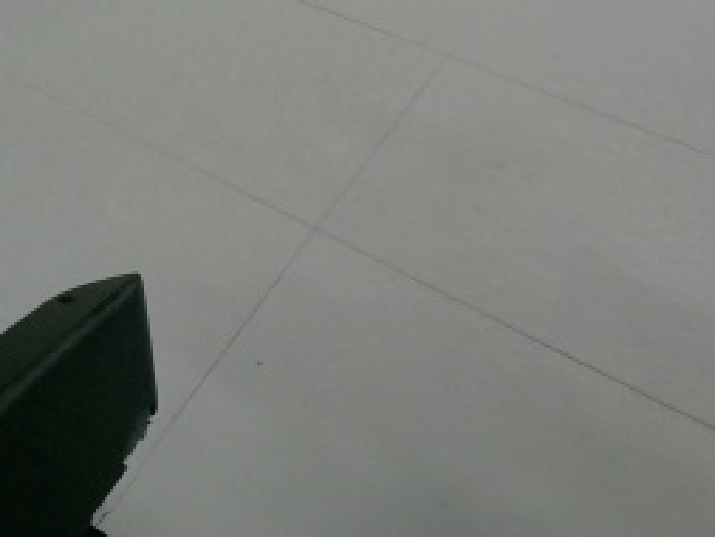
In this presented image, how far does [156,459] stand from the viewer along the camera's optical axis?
178mm

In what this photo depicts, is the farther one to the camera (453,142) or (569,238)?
(453,142)

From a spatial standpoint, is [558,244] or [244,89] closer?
[558,244]

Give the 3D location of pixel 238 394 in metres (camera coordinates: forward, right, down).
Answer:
(0.184, -0.035, 0.037)

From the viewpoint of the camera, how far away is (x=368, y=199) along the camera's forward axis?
0.695 feet

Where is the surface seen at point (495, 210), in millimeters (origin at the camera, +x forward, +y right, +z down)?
(204, 47, -20)

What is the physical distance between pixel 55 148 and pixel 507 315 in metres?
0.18

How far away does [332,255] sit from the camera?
0.666ft

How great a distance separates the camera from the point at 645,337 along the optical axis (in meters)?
0.18

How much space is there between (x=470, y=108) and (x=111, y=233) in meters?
0.14

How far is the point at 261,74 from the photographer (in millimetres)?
245

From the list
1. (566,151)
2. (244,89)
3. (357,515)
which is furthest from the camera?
(244,89)

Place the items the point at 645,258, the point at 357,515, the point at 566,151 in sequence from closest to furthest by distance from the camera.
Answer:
1. the point at 357,515
2. the point at 645,258
3. the point at 566,151

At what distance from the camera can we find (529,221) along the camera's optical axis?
0.20 meters

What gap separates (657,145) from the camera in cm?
20.9

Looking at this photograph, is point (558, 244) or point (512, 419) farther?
point (558, 244)

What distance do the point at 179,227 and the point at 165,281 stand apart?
2.1 centimetres

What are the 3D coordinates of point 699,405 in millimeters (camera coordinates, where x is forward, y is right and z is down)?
(167, 96, 39)

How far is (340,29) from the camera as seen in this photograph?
0.25 metres

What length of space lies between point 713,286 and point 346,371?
116 mm

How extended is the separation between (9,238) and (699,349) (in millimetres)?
229

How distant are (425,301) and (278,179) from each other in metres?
0.07

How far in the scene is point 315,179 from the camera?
0.22 metres
